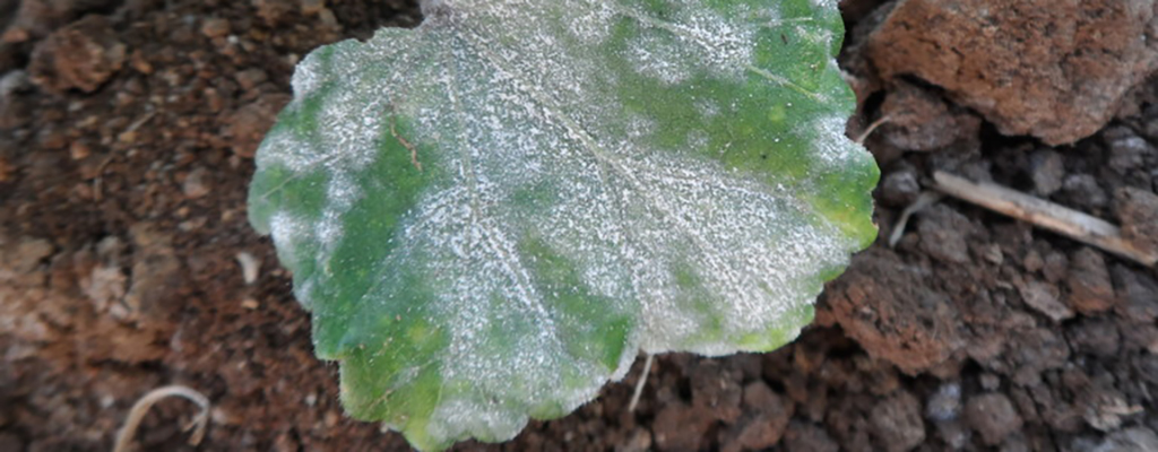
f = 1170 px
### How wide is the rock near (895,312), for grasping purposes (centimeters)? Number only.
1.9

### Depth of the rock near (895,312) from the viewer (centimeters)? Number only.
16.4

